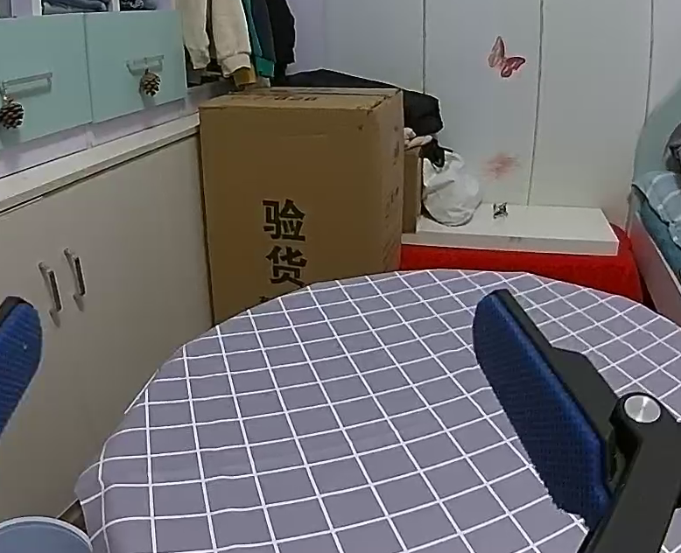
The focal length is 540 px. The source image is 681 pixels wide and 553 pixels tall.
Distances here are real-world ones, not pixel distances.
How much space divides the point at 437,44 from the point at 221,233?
97.1 cm

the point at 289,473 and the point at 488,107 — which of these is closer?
the point at 289,473

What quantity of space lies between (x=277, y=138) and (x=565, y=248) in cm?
93.0

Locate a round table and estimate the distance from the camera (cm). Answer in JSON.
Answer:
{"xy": [343, 481], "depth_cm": 38.3}

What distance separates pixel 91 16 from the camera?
0.948m

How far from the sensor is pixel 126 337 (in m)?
1.138

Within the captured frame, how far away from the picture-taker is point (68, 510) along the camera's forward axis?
101.0 centimetres

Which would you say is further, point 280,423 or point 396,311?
point 396,311

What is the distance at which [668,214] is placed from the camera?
1461 mm

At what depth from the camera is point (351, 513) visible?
0.355 metres

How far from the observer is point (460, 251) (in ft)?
5.213

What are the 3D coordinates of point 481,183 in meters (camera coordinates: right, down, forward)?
(0.497, -0.306, 1.829)

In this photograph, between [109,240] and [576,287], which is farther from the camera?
[109,240]

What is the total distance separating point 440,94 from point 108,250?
1225 millimetres

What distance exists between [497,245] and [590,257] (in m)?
0.293

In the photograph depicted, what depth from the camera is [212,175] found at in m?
1.276

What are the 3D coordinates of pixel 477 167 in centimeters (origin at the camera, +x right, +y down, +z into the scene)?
(48.3, -36.0, 182.3)

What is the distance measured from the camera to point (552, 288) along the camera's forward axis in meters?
0.635
